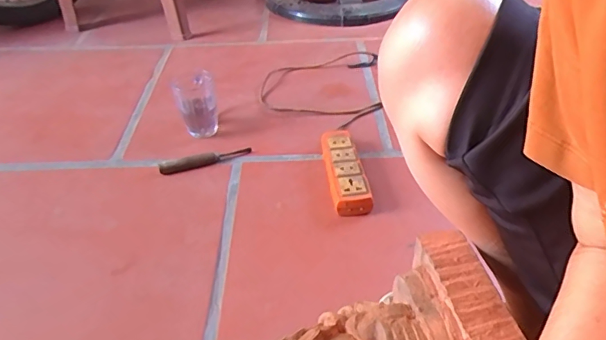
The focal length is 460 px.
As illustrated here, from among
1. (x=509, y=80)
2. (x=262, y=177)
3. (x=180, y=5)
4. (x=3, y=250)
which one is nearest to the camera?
(x=509, y=80)

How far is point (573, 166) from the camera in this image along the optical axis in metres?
0.270

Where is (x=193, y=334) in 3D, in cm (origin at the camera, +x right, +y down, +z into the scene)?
(-14.0, 21.0, 60.1)

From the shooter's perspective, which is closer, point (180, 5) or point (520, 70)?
point (520, 70)

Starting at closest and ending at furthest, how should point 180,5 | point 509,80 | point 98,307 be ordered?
point 509,80 → point 98,307 → point 180,5

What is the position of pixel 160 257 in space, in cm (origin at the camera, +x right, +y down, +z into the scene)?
(-21.2, 13.0, 69.7)

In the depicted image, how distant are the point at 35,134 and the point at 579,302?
3.457 ft

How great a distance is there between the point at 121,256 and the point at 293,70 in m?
0.635

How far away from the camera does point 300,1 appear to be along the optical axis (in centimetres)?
139.5

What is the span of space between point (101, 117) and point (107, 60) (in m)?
0.226

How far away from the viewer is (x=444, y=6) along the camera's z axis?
30.4 centimetres

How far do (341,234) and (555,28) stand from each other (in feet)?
1.671

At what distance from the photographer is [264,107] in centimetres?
101.1

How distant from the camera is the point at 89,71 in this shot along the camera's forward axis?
1156 millimetres

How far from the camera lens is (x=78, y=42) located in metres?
1.329

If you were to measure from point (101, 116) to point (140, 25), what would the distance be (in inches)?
18.52

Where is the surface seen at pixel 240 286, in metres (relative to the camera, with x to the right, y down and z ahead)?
(-0.086, 0.161, 0.646)

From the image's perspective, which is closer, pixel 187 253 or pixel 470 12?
pixel 470 12

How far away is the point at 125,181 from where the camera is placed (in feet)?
2.725

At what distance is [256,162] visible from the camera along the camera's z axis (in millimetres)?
866

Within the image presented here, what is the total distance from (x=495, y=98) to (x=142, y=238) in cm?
58.3

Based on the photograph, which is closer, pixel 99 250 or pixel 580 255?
pixel 580 255

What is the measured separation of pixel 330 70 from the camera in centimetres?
113.9
